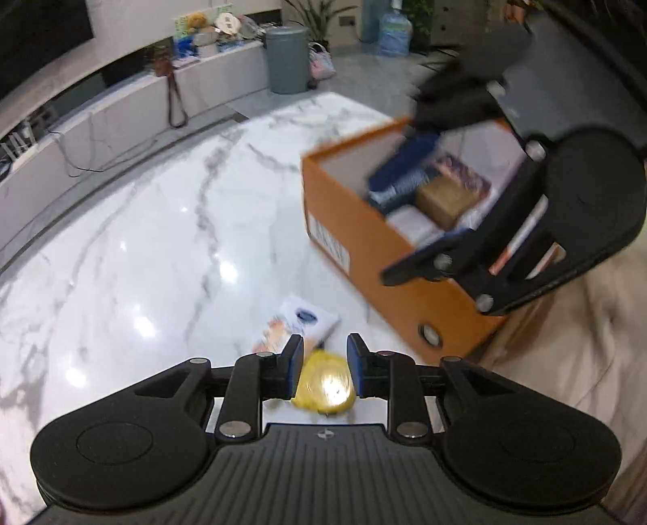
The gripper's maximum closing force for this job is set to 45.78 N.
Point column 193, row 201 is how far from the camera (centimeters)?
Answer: 40.9
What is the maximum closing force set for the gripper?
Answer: 45.78 N
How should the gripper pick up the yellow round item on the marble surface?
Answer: Center it between the two jaws and close them gently so it isn't crushed or knocked away.
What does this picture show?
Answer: A black robot gripper reaches toward a yellow round item on a white marble surface, with an orange box of items and another black gripper nearby.
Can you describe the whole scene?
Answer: A black two-jaw gripper is at the bottom of the view, with a yellow round item and a small white packet near its tips on a glossy white marble surface. An orange box filled with assorted items sits to the right, with a second black gripper above it. In the background there are a grey bin, a potted plant, a bottle of blue liquid and a ledge with small objects on it.
